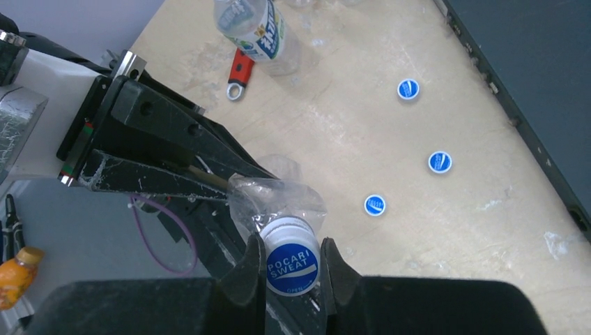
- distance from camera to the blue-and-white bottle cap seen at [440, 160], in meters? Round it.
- about 0.40 meters
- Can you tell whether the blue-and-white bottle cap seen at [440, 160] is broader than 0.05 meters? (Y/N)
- N
